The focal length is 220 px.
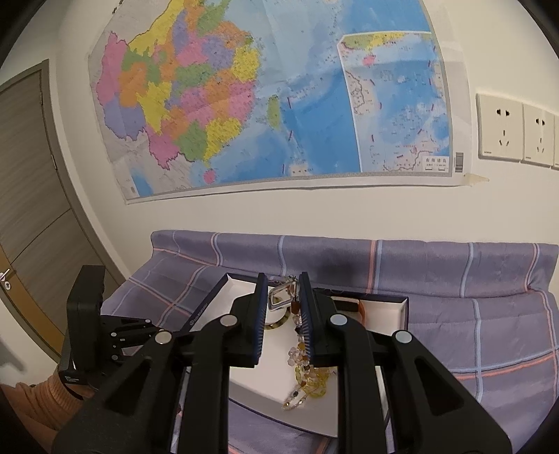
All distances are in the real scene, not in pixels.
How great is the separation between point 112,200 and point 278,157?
85.7cm

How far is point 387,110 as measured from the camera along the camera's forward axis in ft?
0.71

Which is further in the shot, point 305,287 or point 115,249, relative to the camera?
point 115,249

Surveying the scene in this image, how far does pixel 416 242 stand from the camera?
28.9 cm

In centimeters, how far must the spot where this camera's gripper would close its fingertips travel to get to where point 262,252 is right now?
29.2

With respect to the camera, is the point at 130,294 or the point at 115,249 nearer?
the point at 130,294

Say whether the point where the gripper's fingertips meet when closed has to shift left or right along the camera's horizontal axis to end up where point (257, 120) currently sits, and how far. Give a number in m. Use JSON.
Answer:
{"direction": "left", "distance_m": 0.038}

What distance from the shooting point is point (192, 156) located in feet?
1.28

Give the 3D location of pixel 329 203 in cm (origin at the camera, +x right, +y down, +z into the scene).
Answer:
(7.5, -3.4, 33.1)

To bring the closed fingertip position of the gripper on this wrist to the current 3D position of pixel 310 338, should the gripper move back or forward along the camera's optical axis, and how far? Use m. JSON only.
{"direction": "back", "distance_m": 0.058}

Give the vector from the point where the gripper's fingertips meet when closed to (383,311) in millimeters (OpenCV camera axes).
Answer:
(138, 82, 124)

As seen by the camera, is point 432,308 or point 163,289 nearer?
point 432,308

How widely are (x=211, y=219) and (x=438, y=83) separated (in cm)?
49.6

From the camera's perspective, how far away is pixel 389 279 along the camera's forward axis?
1.042ft

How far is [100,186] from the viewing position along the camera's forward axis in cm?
74.4

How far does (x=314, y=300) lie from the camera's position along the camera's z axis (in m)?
0.10

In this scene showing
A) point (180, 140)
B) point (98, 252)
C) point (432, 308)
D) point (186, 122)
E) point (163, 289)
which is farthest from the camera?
point (98, 252)

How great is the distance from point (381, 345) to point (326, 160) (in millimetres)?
264

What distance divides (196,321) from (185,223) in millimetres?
308

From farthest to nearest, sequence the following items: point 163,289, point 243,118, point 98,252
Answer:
point 98,252 > point 163,289 > point 243,118

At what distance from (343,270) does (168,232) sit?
19.69 inches

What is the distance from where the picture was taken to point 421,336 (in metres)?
0.20

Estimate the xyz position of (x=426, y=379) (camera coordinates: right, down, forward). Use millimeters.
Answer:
(49, 52, 45)

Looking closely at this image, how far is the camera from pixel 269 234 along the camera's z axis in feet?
1.38

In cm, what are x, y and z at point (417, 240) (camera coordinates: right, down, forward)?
(21.5, 2.5, 29.1)

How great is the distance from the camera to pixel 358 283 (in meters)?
0.35

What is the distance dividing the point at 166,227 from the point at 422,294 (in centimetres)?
67.0
